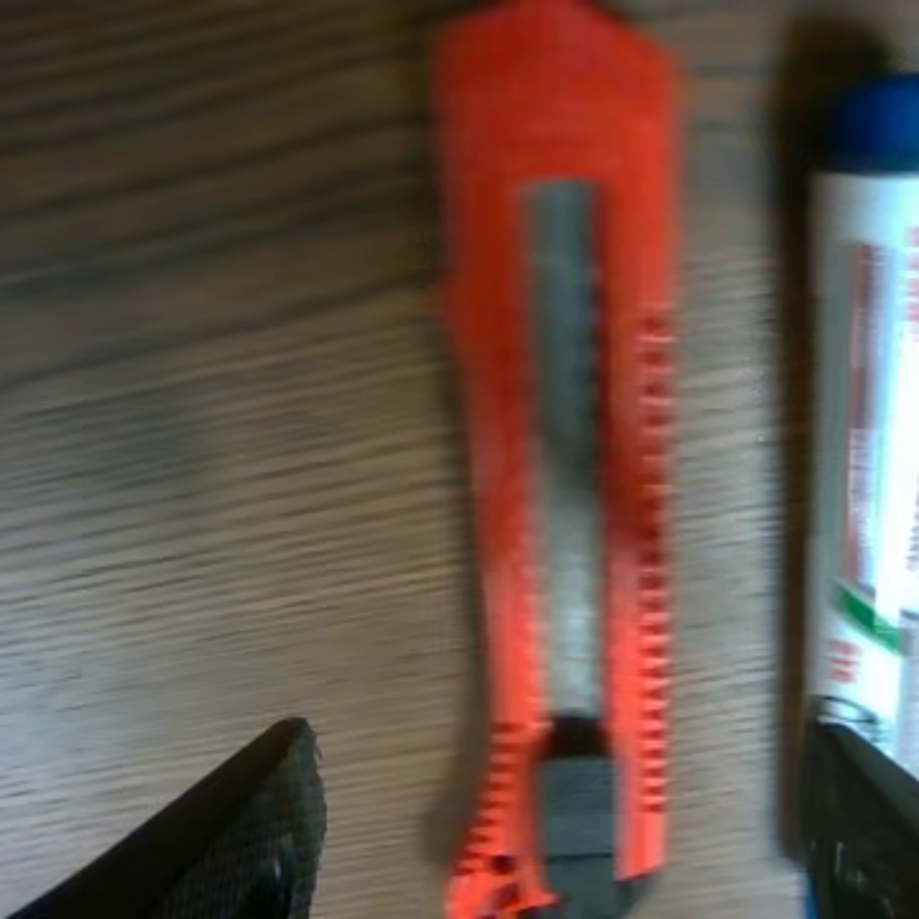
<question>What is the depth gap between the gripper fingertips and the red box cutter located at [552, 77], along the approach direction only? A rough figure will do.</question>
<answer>about 22 millimetres</answer>
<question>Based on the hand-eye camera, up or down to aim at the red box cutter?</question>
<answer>up</answer>
